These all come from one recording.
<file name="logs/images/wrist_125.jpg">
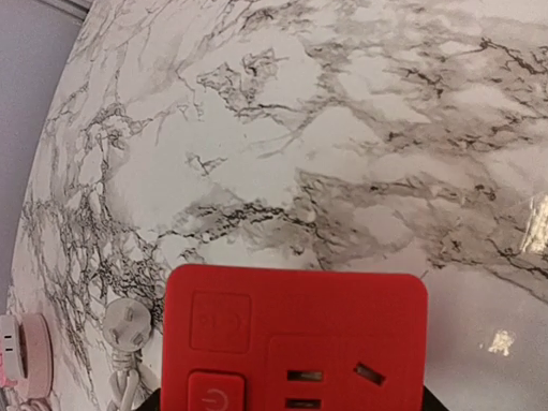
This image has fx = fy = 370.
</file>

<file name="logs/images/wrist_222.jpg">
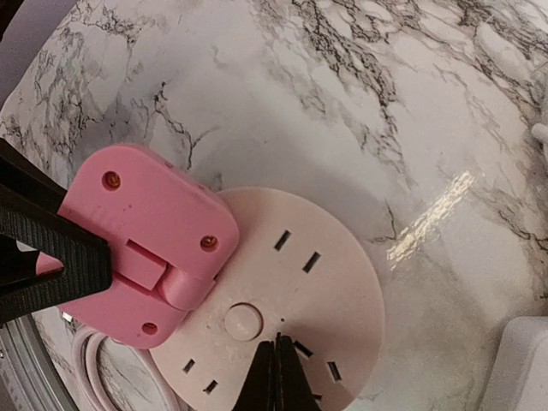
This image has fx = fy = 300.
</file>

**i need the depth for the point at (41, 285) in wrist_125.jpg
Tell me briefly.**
I'd estimate 37.3 cm.

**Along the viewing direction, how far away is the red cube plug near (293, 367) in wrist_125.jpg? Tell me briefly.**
Estimated at 7.3 cm.

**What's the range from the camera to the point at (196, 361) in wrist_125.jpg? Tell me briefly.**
It's about 7.4 cm away.

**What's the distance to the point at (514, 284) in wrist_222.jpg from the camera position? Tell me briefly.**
About 9.5 cm from the camera.

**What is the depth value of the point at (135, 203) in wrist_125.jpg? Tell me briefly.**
Close to 25.2 cm.

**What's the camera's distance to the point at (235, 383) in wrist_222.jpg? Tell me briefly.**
Depth: 9.8 cm.

